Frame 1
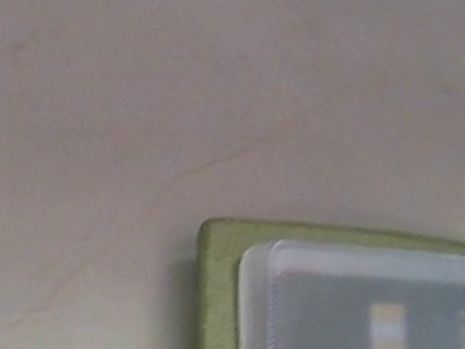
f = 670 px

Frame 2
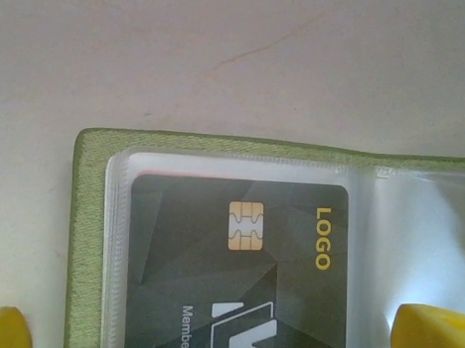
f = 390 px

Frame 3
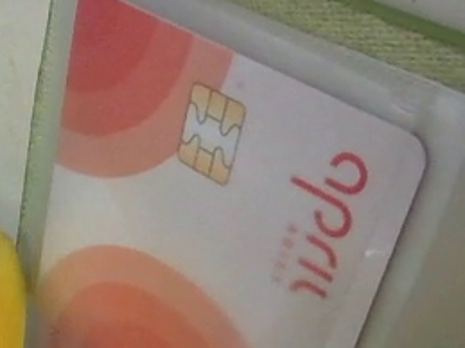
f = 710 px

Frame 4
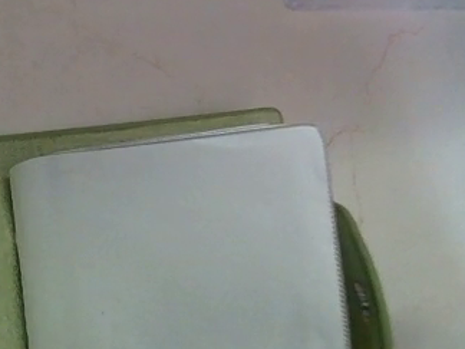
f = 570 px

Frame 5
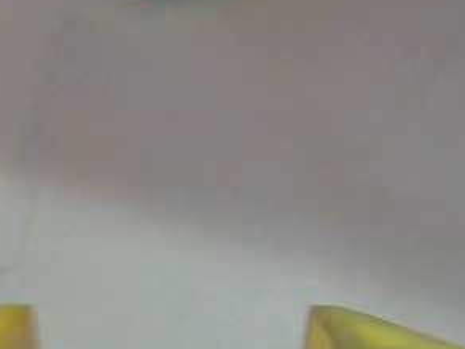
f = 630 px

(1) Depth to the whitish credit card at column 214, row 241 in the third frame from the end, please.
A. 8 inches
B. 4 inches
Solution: B
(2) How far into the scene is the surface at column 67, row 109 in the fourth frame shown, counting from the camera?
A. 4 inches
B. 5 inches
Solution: B
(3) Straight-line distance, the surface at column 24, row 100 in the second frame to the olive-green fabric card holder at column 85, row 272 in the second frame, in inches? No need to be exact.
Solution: 2 inches
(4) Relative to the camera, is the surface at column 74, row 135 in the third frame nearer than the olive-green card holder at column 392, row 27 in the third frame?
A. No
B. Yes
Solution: A
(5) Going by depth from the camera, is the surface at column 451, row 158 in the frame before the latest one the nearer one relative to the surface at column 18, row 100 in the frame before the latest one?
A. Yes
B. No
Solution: B
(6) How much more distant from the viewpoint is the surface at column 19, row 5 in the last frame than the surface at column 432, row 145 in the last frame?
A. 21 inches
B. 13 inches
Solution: B
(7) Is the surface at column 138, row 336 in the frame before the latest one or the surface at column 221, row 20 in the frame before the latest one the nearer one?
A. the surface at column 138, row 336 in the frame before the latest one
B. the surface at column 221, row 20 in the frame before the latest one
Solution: A
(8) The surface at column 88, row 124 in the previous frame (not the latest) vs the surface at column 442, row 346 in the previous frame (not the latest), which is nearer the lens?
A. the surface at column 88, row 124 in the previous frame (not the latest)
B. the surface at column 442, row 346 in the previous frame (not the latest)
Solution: A
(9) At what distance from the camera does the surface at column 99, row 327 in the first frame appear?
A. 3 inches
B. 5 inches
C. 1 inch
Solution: B
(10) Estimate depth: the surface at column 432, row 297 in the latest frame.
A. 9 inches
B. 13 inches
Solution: B
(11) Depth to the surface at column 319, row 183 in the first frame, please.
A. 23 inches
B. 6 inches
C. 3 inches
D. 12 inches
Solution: B
